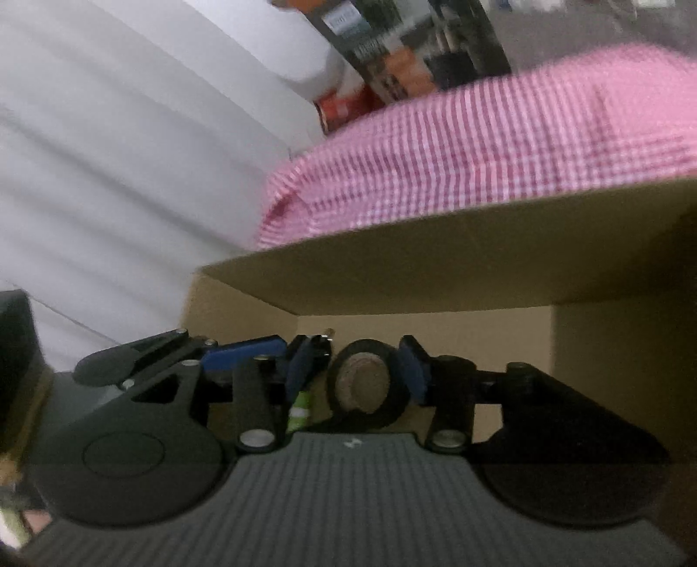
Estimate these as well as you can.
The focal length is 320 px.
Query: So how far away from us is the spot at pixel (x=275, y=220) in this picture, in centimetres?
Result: about 38.8 cm
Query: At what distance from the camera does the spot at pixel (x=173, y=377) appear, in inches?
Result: about 3.0 in
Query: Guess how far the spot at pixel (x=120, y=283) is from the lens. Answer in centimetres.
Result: about 84.8 cm
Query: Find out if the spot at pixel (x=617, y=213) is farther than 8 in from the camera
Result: no
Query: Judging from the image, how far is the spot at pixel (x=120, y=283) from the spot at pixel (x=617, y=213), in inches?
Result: about 45.3 in
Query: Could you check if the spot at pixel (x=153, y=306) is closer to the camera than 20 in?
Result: no
